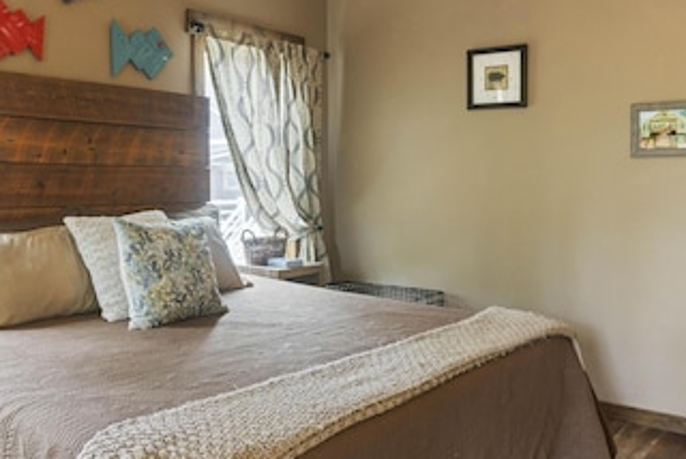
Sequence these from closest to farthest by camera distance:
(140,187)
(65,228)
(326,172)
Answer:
(65,228)
(140,187)
(326,172)

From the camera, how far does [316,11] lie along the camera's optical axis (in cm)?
464

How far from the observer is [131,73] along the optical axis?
3.39 m

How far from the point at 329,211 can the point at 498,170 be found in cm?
132

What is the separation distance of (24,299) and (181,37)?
1.85m

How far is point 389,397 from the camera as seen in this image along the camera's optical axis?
174 centimetres

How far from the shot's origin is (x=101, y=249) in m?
2.67

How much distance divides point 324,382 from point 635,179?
98.6 inches

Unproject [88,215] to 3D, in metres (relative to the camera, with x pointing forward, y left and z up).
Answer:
(3.14, 1.27, 0.07)

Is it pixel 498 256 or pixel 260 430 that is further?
pixel 498 256

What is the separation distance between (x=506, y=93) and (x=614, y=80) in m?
0.59

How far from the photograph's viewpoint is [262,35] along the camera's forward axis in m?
4.07

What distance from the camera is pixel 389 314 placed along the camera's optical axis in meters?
2.71

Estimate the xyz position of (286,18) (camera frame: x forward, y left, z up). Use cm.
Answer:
(435, 40, 144)

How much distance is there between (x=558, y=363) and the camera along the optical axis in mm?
2511

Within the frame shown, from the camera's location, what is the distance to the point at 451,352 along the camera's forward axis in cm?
215

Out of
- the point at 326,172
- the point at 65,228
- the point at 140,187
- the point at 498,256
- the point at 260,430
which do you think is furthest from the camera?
the point at 326,172

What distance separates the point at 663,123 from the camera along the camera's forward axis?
3.52 metres

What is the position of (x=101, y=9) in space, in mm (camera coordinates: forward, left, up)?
(3210, 1247, 1134)

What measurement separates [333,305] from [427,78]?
2026 millimetres

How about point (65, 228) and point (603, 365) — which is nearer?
point (65, 228)

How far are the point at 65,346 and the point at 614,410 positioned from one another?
297cm

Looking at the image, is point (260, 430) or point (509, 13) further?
point (509, 13)
